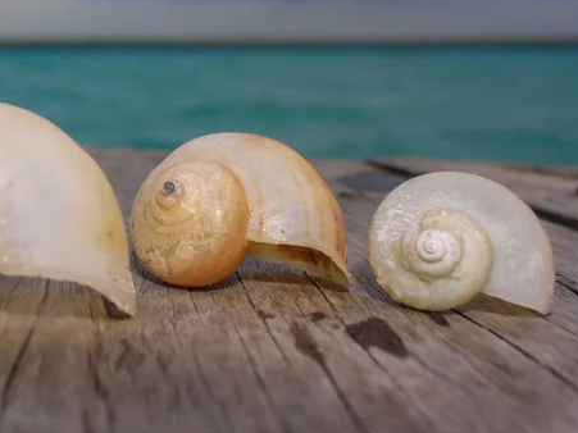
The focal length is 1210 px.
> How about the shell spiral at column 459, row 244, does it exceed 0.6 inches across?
yes
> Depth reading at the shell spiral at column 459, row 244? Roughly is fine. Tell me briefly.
7 inches.
